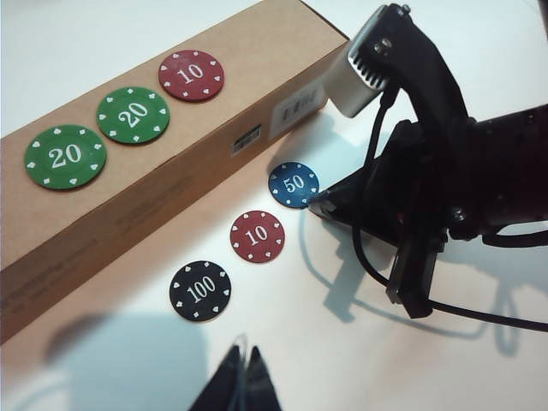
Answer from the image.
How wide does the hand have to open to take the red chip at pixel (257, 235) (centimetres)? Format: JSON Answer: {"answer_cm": 3.8}
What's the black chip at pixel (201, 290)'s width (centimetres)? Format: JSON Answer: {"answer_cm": 3.8}
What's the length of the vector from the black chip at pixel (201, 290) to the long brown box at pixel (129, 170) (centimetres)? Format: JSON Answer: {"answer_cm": 8.9}
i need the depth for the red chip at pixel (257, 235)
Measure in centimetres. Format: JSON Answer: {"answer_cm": 27.0}
